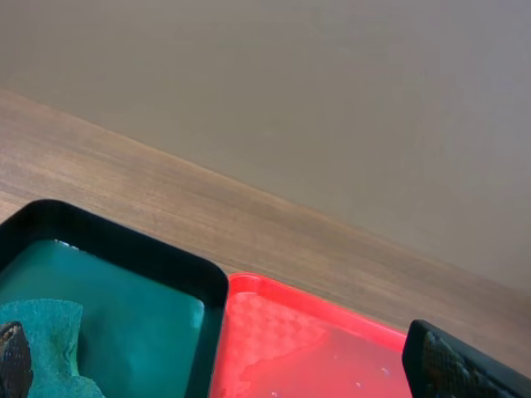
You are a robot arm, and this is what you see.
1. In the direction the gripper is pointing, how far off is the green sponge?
7.1cm.
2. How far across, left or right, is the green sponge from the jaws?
8.5cm to the left.
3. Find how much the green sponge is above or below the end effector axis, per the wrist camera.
11.3cm down.
